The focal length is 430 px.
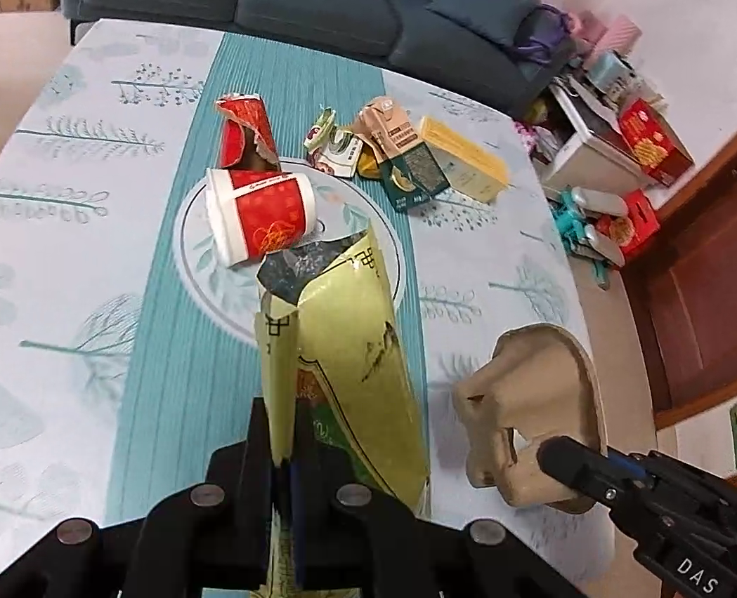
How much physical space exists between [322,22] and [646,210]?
5.651 ft

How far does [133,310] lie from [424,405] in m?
0.246

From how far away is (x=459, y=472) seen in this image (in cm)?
33.6

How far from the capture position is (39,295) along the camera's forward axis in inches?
10.40

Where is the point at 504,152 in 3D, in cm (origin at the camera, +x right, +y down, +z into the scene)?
(21.8, -22.2, 62.4)

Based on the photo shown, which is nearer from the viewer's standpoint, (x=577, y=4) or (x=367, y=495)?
(x=367, y=495)

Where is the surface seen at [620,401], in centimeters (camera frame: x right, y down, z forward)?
(109.5, 42.5, 158.5)

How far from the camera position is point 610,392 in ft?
5.178

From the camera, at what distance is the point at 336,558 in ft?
0.225

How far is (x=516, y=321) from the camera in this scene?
17.71 inches

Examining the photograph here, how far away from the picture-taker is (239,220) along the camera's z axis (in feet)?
1.076

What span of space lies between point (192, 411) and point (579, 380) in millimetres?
247

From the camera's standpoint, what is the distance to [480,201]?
1.723 feet

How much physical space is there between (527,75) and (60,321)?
6.540ft

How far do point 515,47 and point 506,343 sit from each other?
1.881m

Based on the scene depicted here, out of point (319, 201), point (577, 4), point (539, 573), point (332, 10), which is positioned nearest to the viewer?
point (539, 573)

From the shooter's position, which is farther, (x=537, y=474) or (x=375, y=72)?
(x=375, y=72)

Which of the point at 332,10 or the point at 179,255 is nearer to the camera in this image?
the point at 179,255

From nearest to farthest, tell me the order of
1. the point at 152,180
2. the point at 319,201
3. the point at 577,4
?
the point at 152,180
the point at 319,201
the point at 577,4

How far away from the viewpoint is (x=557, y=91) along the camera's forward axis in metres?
1.728

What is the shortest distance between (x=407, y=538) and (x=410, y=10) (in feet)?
6.410

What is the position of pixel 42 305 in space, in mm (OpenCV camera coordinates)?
(-246, 6, 261)

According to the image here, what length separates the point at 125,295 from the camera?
0.296m
